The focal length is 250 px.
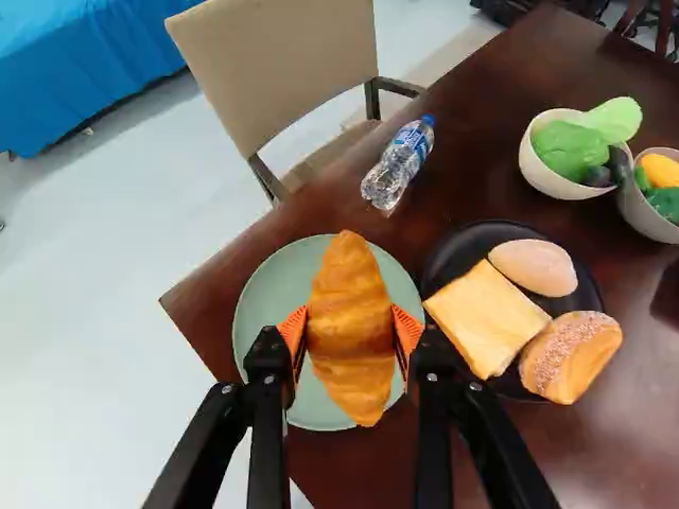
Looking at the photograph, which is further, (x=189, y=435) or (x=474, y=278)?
(x=474, y=278)

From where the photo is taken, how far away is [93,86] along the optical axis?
126.3 cm

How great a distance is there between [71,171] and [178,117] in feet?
2.143

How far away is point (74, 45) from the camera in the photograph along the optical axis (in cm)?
108.5

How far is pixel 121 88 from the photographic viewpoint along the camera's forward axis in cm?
134.8

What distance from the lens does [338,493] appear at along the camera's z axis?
288mm

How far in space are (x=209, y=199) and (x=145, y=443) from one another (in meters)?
1.057

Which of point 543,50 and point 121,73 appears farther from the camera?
point 121,73

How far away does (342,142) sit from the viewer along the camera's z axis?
2.761 ft

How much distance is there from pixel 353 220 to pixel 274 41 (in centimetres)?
46.5

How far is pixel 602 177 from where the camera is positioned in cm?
35.2

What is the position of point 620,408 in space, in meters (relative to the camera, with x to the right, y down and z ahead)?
(0.352, 0.187, 0.316)

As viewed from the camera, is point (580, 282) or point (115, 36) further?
point (115, 36)

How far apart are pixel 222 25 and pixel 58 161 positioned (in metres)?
1.698

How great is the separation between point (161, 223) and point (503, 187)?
1.438m

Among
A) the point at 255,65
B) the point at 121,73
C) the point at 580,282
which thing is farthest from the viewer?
the point at 121,73

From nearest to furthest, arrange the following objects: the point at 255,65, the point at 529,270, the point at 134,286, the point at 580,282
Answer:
the point at 529,270, the point at 580,282, the point at 255,65, the point at 134,286

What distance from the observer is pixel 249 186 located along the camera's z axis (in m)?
1.314

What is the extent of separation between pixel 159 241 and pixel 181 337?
49.4 cm

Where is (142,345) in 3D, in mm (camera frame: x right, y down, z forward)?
(-851, 334, 1042)

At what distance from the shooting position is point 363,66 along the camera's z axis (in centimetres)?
72.1

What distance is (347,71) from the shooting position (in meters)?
0.702

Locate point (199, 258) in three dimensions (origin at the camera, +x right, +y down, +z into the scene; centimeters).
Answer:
(-68.8, -2.9, 117.5)
